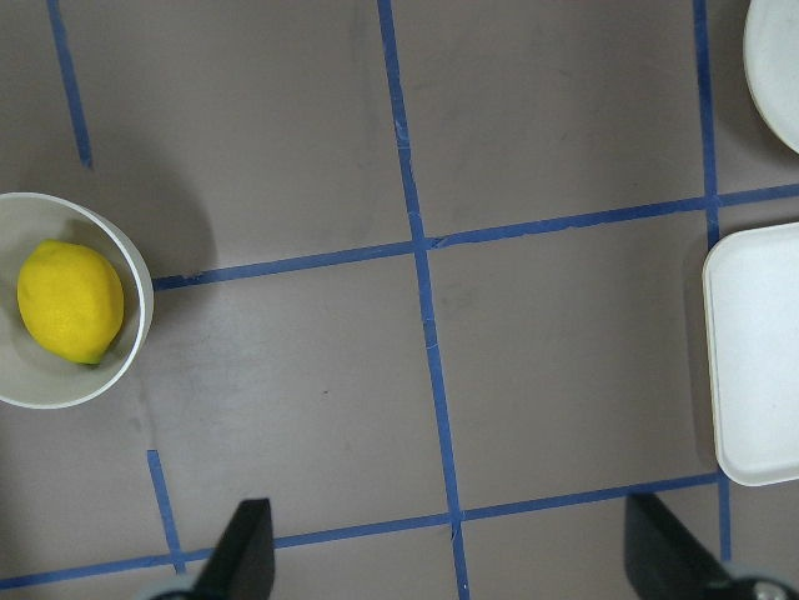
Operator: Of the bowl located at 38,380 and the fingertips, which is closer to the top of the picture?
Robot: The bowl located at 38,380.
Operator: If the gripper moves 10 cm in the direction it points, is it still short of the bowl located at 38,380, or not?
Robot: yes
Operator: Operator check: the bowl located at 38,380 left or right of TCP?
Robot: Left.
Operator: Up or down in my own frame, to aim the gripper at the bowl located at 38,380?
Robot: Down.
